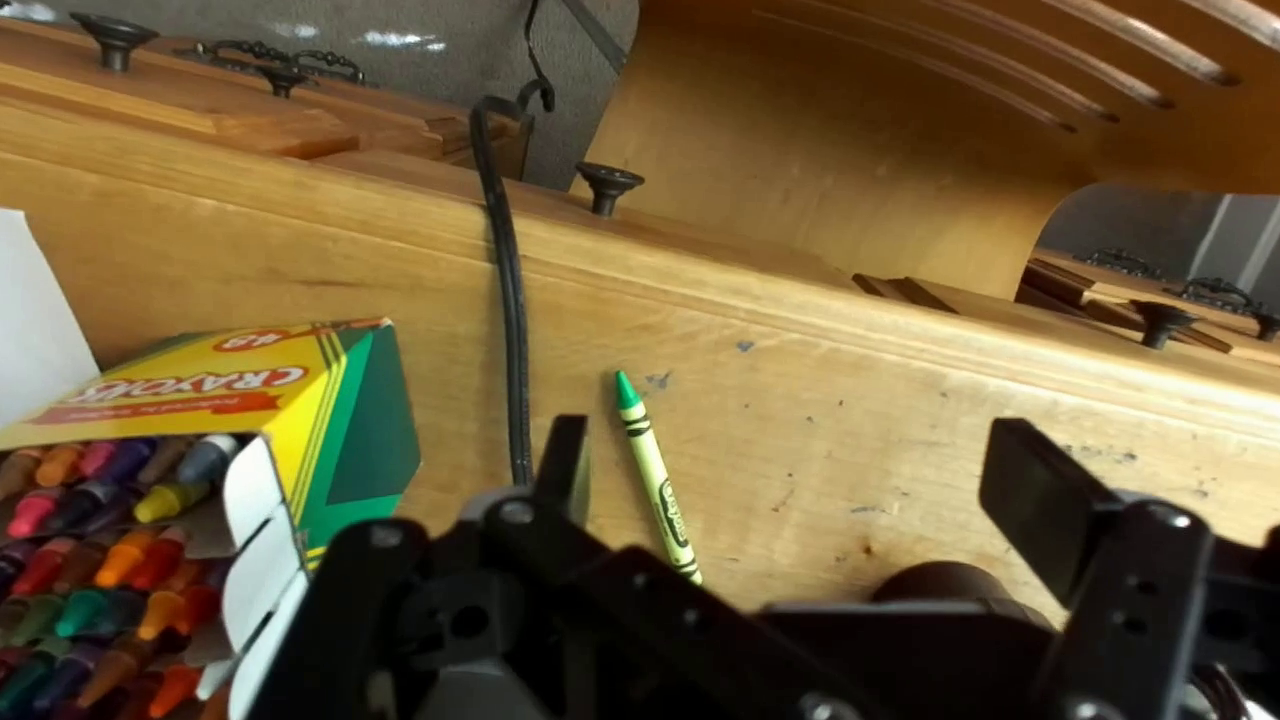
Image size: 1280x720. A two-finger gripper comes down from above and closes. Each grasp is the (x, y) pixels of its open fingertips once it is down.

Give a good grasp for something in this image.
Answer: [[610, 476], [693, 454]]

